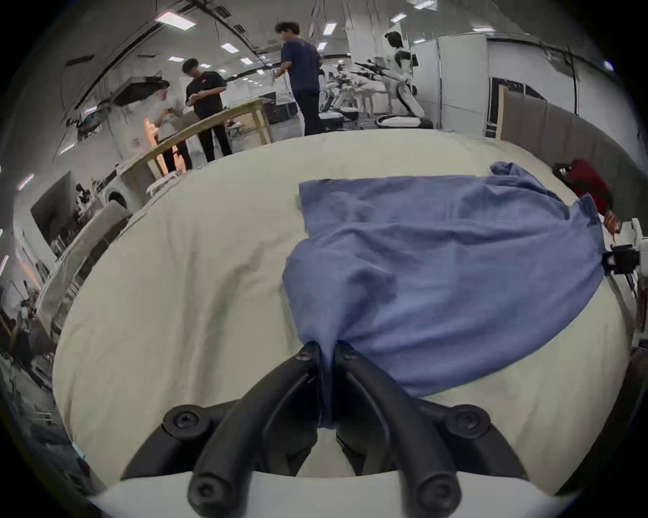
(1) Find the real distance, not the image one, between the spot at x=286, y=350 and the spot at x=430, y=195. [millimeters]
Solution: 298
(2) Estimate the real-world distance between the spot at x=182, y=326 and the spot at x=396, y=263. [millimeters]
Solution: 241
(3) Tell me if the spot at x=414, y=296 is farther away than the spot at x=286, y=350. Answer yes or no.
Solution: Yes
(4) How far does the camera sit from the spot at x=182, y=326? [millimeters]
Solution: 159
(5) Which of these is closer to the viewer: the spot at x=233, y=282 or the spot at x=430, y=195?
Solution: spot at x=233, y=282
(6) How far does the spot at x=396, y=263 lie from the point of view of this shot? [millimeters]
Solution: 202
